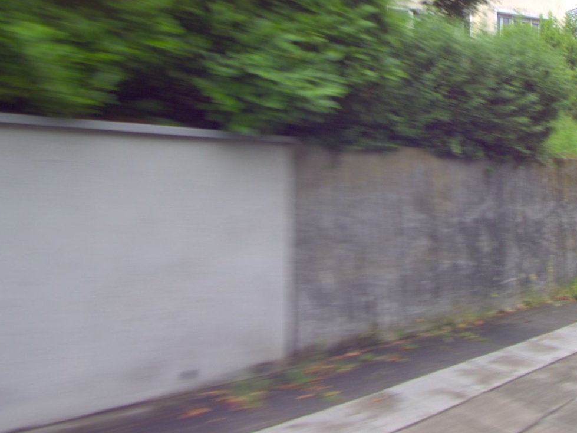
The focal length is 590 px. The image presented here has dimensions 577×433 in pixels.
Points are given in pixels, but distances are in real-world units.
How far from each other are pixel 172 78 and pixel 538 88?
4.23 meters

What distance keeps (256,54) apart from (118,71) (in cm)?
103

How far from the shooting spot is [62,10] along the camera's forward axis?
3456 mm

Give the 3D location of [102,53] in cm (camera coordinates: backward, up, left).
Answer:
(-370, 95, 111)

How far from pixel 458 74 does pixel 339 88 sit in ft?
5.65

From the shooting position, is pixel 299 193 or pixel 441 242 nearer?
pixel 299 193

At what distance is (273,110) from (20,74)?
1.49 metres

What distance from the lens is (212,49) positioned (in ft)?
14.3

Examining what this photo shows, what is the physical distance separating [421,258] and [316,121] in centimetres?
169

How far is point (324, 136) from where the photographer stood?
4851 millimetres

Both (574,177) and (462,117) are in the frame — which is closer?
(462,117)

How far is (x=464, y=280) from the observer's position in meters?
5.97

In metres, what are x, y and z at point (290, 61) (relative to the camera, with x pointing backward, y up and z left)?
(-4.20, 1.07, -0.02)

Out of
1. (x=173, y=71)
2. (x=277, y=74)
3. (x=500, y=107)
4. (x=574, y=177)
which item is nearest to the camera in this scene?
(x=277, y=74)

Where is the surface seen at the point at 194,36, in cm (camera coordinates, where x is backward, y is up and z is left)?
(-396, 115, 61)

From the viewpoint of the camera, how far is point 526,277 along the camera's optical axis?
268 inches

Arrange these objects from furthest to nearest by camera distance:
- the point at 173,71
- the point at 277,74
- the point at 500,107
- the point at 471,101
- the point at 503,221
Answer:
the point at 503,221 → the point at 500,107 → the point at 471,101 → the point at 173,71 → the point at 277,74

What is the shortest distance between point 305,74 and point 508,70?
2.56 meters

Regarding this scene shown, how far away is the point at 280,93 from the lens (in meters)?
4.01

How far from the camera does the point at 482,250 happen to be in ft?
20.5

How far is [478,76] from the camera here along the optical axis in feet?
18.6

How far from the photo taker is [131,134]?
3765mm

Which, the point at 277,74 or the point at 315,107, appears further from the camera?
the point at 315,107
